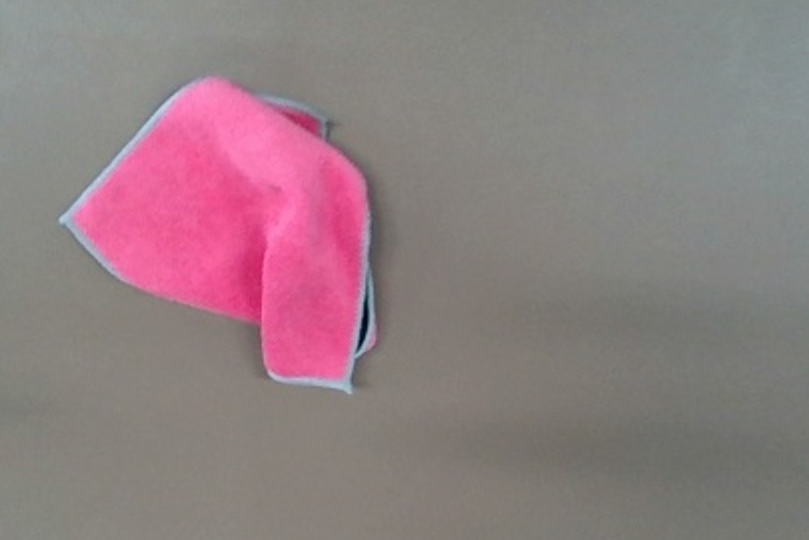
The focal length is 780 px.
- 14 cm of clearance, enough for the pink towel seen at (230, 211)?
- nope
